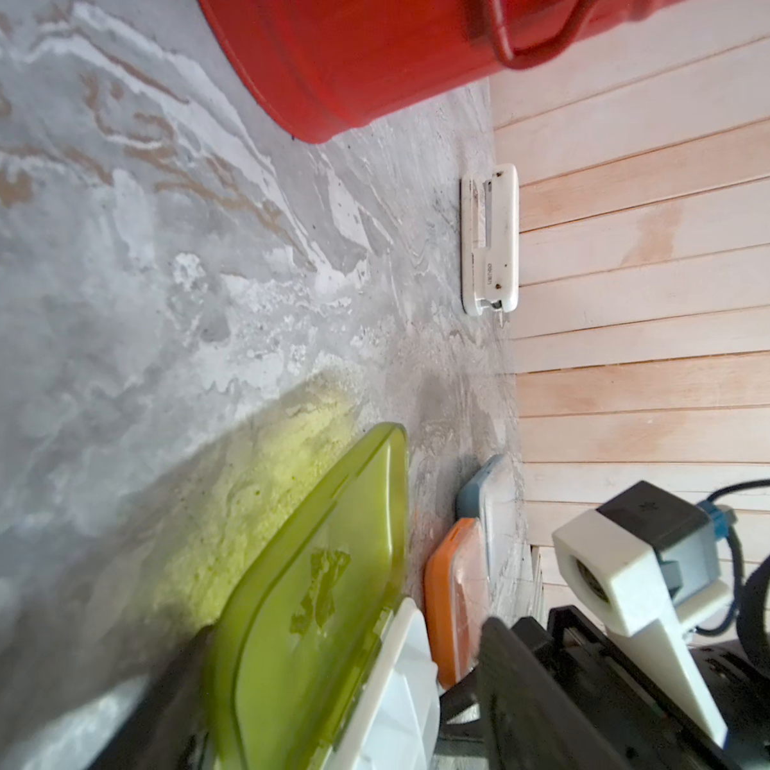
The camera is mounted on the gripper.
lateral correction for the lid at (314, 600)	Left
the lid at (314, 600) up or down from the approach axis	Down
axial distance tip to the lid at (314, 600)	1.1 in
